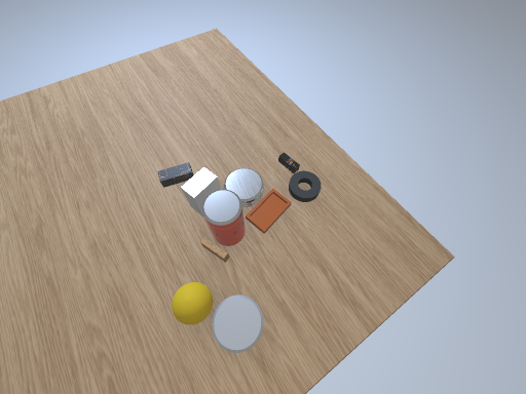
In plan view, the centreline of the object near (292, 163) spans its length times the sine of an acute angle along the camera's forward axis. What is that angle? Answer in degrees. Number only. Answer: 46
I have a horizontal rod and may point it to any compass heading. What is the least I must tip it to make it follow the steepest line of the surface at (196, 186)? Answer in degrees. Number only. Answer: 1
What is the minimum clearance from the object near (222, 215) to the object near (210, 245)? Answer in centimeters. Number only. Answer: 1.0
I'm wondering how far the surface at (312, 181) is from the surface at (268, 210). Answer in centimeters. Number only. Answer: 12.2
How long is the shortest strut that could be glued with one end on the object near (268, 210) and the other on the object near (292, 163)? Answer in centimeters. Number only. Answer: 6.9
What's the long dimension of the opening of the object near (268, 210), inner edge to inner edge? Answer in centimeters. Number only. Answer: 7.7
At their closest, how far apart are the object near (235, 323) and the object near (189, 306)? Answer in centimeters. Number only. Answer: 0.7
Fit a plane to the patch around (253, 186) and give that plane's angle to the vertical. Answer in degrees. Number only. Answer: 90
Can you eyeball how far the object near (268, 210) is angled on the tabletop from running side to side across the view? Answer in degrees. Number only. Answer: 49
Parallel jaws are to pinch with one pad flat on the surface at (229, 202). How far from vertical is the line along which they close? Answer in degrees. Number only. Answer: 0
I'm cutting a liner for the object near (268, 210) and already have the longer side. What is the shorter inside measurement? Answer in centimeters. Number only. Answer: 4.0
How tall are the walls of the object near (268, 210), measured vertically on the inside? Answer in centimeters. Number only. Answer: 0.8
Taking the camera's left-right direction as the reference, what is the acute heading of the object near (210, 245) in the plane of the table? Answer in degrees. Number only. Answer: 34
